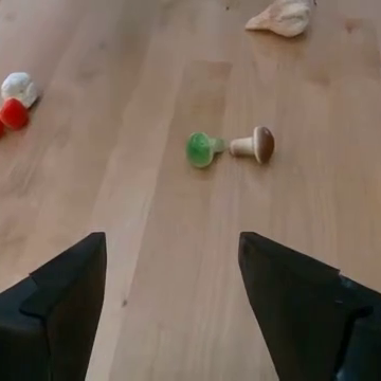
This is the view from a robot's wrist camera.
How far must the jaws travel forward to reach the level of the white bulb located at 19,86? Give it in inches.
10.5 inches
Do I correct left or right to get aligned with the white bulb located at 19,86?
left
